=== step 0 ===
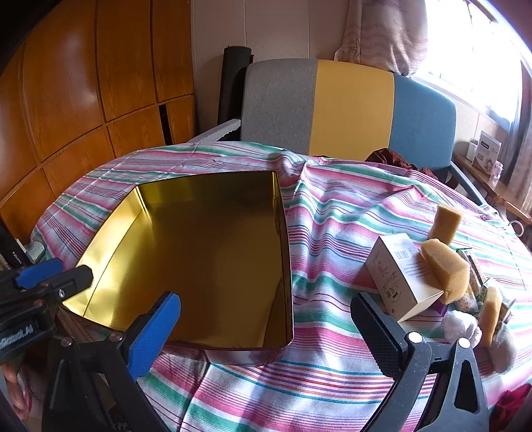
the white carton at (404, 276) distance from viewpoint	6.7 in
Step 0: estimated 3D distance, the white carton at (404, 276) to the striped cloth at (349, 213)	6.5 in
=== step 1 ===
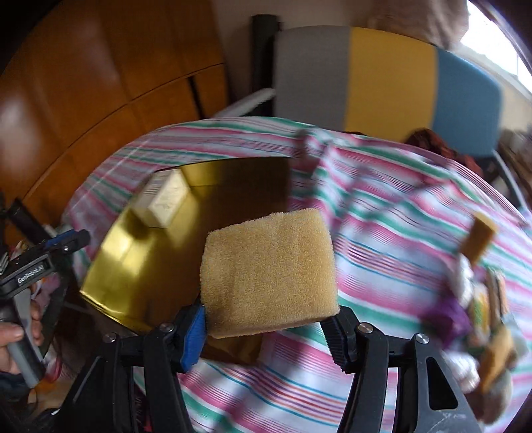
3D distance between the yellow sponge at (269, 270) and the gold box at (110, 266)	11.2 in
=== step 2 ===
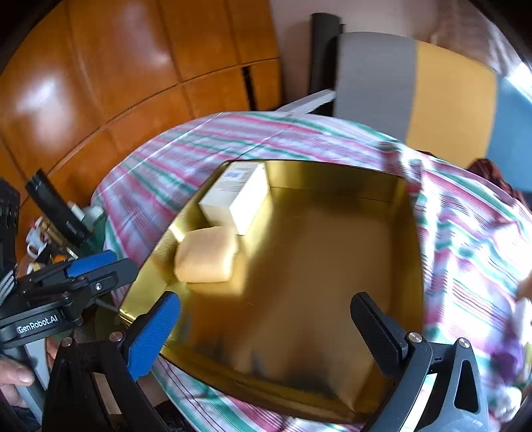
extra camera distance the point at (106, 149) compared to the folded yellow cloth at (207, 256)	13.6 in
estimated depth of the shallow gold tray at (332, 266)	8.4 in
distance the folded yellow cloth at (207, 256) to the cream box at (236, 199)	2.9 in
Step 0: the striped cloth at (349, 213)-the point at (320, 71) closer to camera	The striped cloth at (349, 213)
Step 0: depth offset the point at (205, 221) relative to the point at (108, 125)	-13.2 in
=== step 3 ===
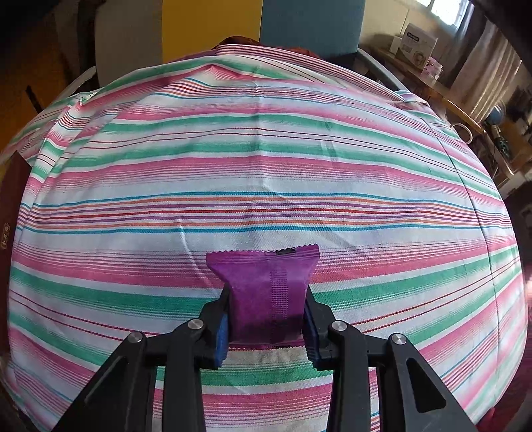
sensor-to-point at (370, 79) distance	10.8 in
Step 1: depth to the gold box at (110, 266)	9.8 in
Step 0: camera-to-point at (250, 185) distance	13.2 in
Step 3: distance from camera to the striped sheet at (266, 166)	6.2 in
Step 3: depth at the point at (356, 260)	5.2 in
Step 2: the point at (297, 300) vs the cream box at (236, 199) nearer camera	The point at (297, 300)
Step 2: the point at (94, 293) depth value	3.6 in
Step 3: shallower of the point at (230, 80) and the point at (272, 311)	The point at (272, 311)
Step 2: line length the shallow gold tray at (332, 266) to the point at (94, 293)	8.6 in
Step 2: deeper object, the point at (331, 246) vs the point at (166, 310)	The point at (331, 246)
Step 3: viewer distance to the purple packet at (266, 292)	3.5 in
